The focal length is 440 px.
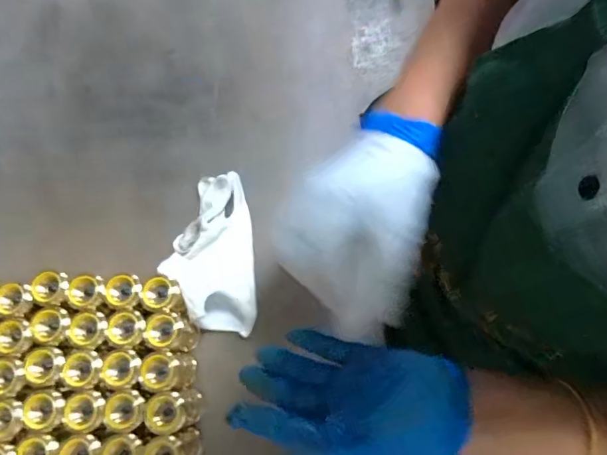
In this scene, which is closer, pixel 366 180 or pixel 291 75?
pixel 366 180

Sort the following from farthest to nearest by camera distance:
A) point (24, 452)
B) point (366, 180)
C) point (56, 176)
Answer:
point (56, 176), point (24, 452), point (366, 180)

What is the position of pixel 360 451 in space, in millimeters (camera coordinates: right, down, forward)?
(35, 137, 271)

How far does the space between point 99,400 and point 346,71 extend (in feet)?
1.334

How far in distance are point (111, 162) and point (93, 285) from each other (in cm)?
15.2

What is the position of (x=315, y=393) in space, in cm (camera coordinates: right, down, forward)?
(0.8, 11.1, 29.7)

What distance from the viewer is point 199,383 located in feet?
1.367

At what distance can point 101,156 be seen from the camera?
1.560 ft

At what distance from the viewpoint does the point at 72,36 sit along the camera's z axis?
525 mm

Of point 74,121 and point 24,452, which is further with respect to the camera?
point 74,121

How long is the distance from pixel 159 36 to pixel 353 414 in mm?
456

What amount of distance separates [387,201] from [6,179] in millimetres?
409

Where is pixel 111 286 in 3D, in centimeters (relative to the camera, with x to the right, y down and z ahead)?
(-16.2, 5.0, 37.6)

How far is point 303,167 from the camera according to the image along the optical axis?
1.573ft

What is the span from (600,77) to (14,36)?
0.590 metres

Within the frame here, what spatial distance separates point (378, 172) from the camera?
0.919ft

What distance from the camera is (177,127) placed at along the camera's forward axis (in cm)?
48.2

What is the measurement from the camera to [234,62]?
0.496 metres

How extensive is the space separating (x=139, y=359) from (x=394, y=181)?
26.0 centimetres

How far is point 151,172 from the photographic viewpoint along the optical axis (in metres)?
0.473

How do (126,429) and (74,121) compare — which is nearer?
(126,429)

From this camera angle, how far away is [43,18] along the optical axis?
0.526 meters

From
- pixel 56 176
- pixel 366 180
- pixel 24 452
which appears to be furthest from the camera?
pixel 56 176
